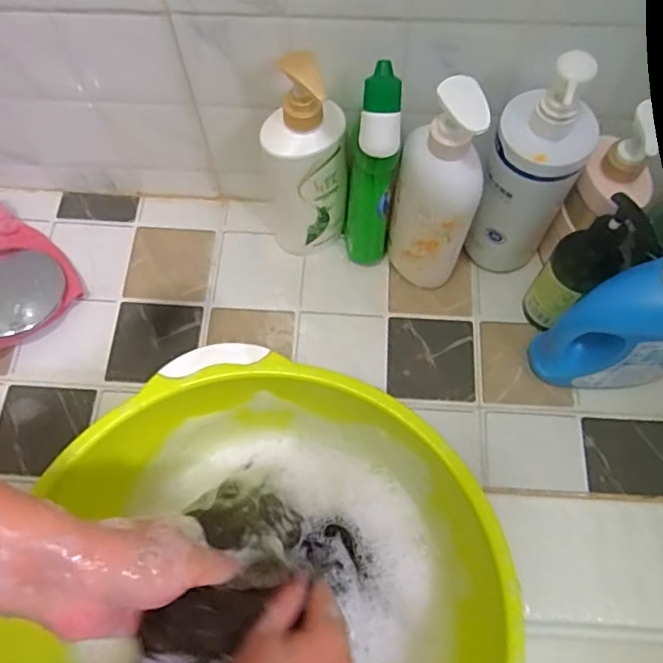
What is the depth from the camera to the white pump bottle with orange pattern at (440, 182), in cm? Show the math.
Edges: (461, 74), (420, 287)
Real span parallel to the image plane: about 20.7 cm
Apparent span = sqrt((461 - 420)^2 + (287 - 74)^2) = 217 px
Focal length: about 580 px
Distance from the camera = focal length * real span / apparent span = 580 * 20.7 / 217 = 55.3 cm
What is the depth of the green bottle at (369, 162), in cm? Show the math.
Edges: (383, 59), (366, 265)
Real span parallel to the image plane: about 20.3 cm
Apparent span = sqrt((383 - 366)^2 + (265 - 59)^2) = 207 px
Distance from the camera = focal length * real span / apparent span = 580 * 20.3 / 207 = 56.9 cm
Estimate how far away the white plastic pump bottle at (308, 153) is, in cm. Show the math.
Edges: (300, 51), (305, 255)
Real span parallel to the image plane: about 20.4 cm
Apparent span = sqrt((305 - 300)^2 + (255 - 51)^2) = 204 px
Distance from the camera = focal length * real span / apparent span = 580 * 20.4 / 204 = 58.0 cm
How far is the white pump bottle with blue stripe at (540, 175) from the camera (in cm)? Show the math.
Edges: (590, 53), (475, 264)
Real span parallel to the image plane: about 23.2 cm
Apparent span = sqrt((590 - 475)^2 + (264 - 53)^2) = 240 px
Distance from the camera = focal length * real span / apparent span = 580 * 23.2 / 240 = 56.1 cm
